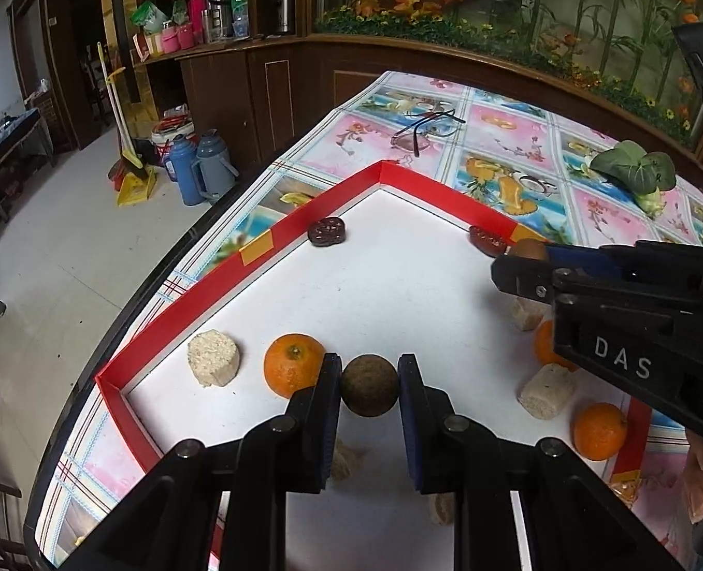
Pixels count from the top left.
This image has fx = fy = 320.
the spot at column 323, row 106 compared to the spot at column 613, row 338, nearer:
The spot at column 613, row 338
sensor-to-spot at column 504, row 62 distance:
84.3 cm
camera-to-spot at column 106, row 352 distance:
16.4 cm
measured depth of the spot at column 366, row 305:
18.9 cm
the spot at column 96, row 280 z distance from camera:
116.2 cm
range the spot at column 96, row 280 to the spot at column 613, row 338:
169.3 cm
